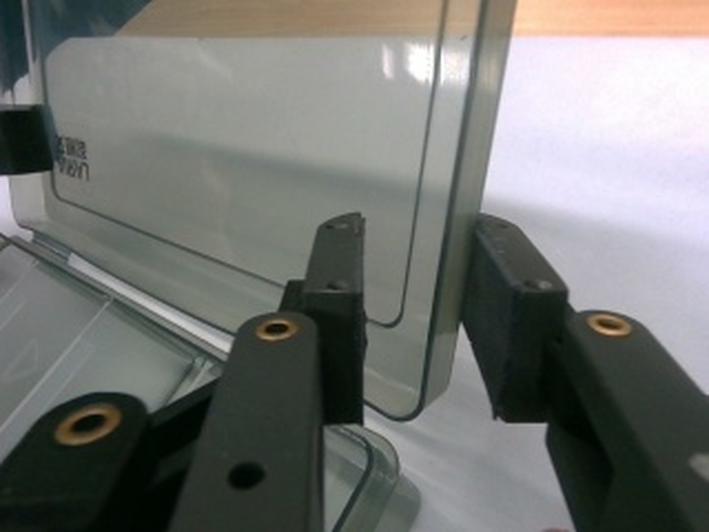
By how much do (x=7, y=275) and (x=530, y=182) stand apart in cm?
21.0

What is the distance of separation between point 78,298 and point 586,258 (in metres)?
0.178

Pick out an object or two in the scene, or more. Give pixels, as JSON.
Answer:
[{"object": "lid", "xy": [244, 145]}]

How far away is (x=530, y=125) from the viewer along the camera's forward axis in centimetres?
17.8

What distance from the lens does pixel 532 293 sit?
0.223 feet

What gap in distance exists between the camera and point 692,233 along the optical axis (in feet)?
0.432

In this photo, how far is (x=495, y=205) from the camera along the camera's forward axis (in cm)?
16.5

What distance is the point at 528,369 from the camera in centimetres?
7.1

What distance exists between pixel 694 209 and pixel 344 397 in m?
0.124

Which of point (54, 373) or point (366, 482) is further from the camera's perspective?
point (54, 373)

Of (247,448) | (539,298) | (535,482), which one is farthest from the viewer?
(535,482)

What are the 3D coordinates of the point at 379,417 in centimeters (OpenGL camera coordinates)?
(0.7, -4.3, -13.8)

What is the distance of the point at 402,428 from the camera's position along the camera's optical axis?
0.134 metres

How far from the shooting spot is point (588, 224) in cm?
14.6

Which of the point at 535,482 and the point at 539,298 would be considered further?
the point at 535,482

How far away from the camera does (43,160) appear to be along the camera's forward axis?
19.2 centimetres

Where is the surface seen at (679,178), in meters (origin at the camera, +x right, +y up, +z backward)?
(0.100, 0.027, -0.143)

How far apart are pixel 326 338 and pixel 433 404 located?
2.84 inches
